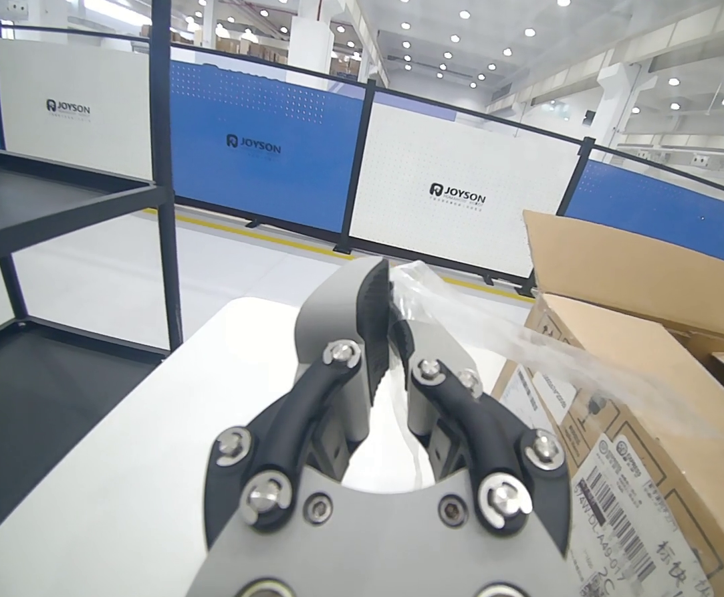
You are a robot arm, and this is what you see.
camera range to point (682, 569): 4 in
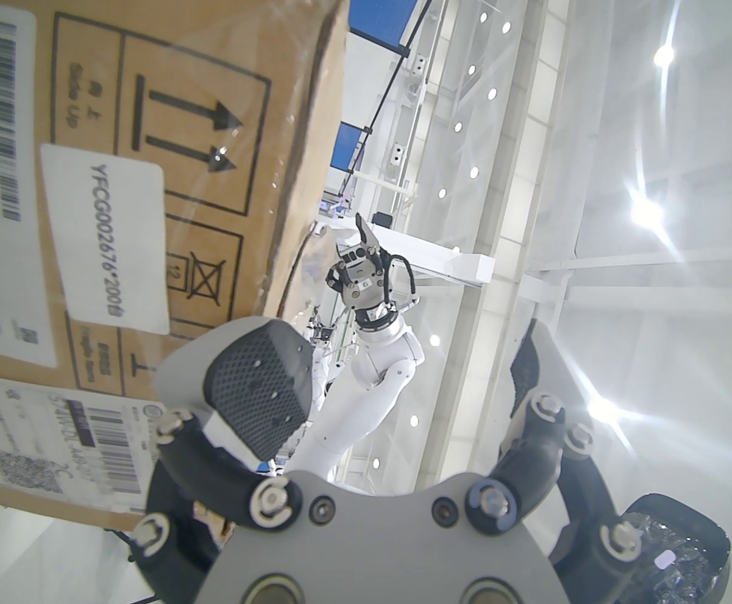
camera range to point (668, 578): 12 in
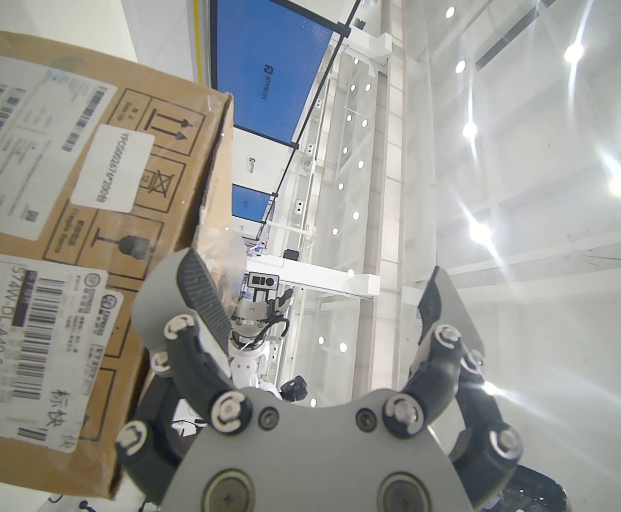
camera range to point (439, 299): 4 in
